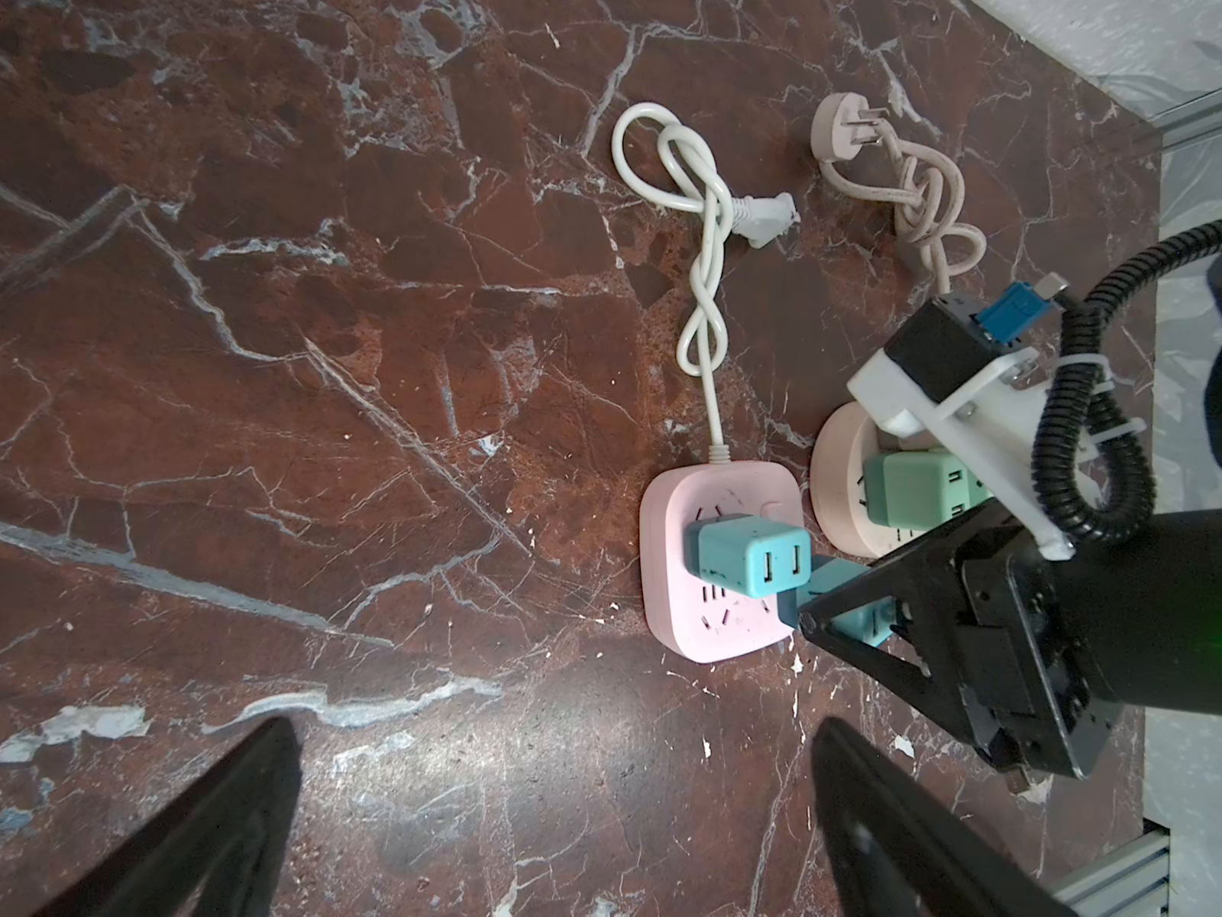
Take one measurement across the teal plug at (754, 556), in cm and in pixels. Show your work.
Physical size ≈ 5.7 cm
Opposite edges: (686, 556), (810, 556)
Size in pixels = 810 − 686 = 124 px
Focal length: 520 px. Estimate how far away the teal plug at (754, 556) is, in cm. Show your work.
Depth = focal length × physical size ÷ size in pixels = 520 × 5.7 ÷ 124 = 23.9 cm
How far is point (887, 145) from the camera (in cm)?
34.3
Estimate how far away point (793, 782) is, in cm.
34.2
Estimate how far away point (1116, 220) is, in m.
0.519
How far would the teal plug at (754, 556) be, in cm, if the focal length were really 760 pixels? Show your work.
Depth = focal length × physical size ÷ size in pixels = 760 × 5.7 ÷ 124 = 34.9 cm
